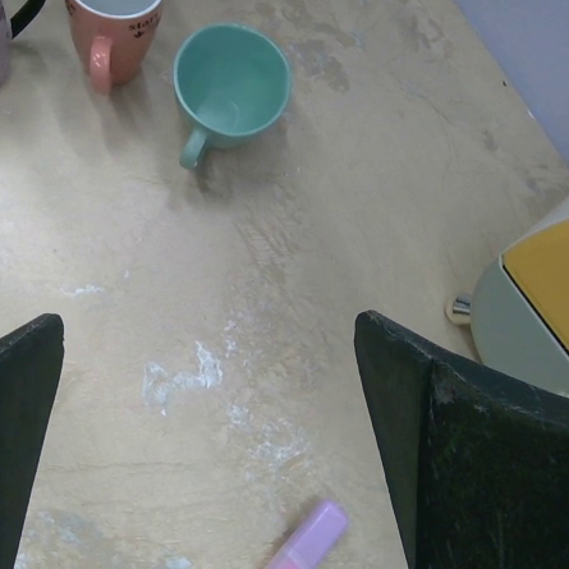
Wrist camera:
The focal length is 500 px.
Quick check: the blue cup at (233, 73) wider than 20 cm? True or false?
Answer: false
I'm wondering how far the blue cup at (233, 73) is from the black handle at (26, 18). I need it in cm.
Answer: 16.0
